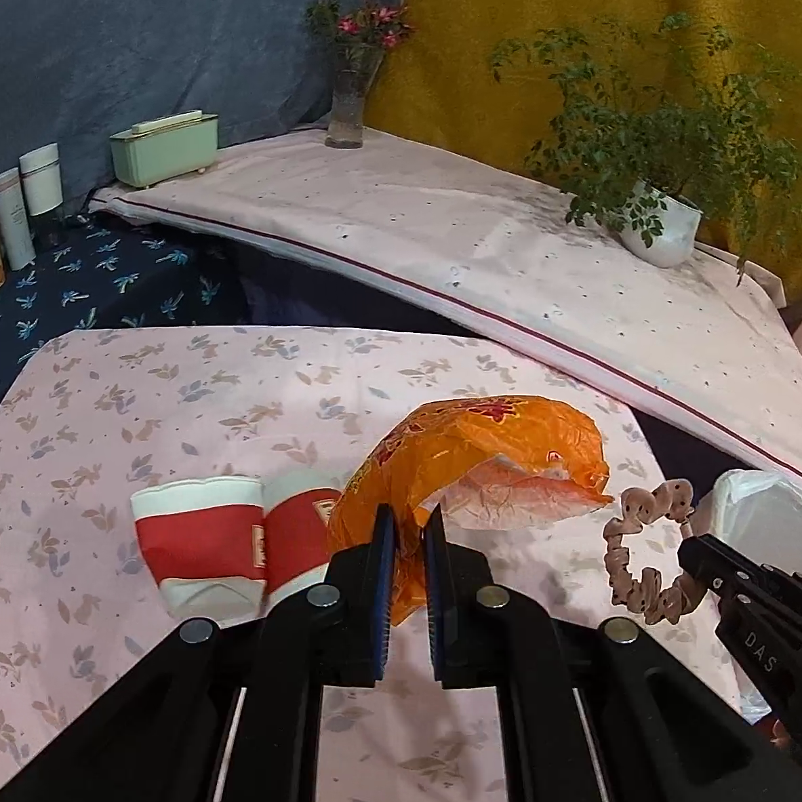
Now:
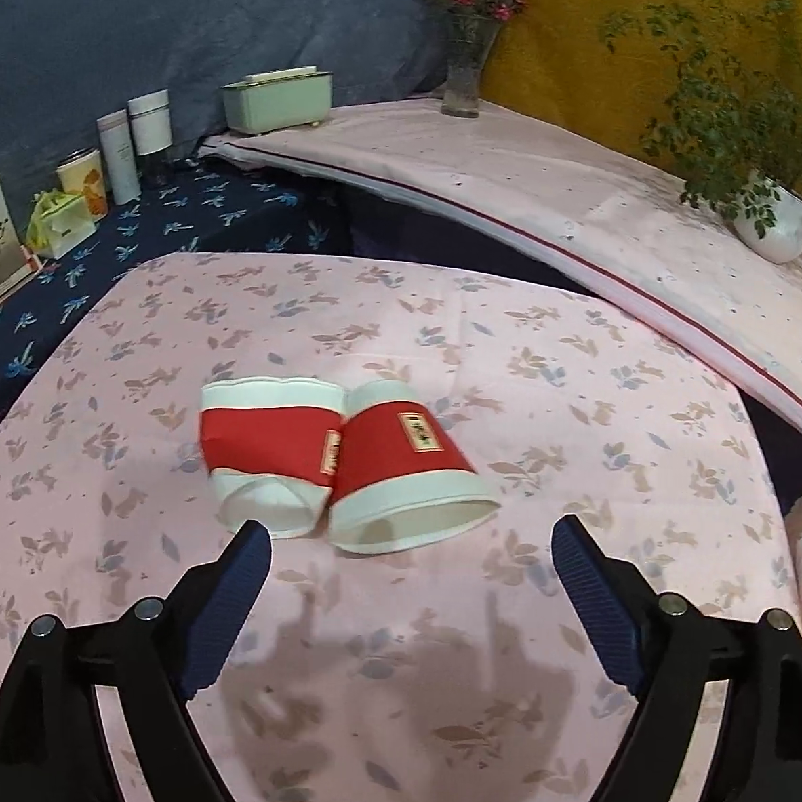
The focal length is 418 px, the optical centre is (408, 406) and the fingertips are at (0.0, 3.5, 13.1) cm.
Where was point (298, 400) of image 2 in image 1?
[220, 499]
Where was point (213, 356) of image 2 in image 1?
[130, 451]
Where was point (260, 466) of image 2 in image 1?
[201, 571]
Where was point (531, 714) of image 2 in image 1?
[477, 736]
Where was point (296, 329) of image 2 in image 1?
[204, 415]
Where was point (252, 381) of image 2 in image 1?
[175, 485]
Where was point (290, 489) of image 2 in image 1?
[232, 590]
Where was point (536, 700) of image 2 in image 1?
[479, 725]
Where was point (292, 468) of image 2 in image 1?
[229, 568]
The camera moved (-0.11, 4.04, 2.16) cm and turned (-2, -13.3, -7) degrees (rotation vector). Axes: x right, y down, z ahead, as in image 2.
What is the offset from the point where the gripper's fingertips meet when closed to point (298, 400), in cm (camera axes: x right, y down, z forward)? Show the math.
Match in image 1: (220, 499)
Lens distortion: too large to triangulate
Depth ≈ 23.0 cm
Right of the camera ≈ -6.2 cm
Down from the camera ≈ -0.3 cm
Offset = (right, down, depth) − fingertips = (-6.2, -0.3, 23.0) − (0.0, 3.5, 13.1) = (-6.2, -3.8, 9.9) cm
Would the fingertips close on that exact spot? no
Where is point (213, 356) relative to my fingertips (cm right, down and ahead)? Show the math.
Match in image 1: (130, 451)
Lens distortion: too large to triangulate
Depth ≈ 29.9 cm
Right of the camera ≈ -15.2 cm
Down from the camera ≈ -3.9 cm
Offset = (right, down, depth) − fingertips = (-15.2, -3.9, 29.9) − (0.0, 3.5, 13.1) = (-15.2, -7.4, 16.8) cm
Would the fingertips close on that exact spot? no
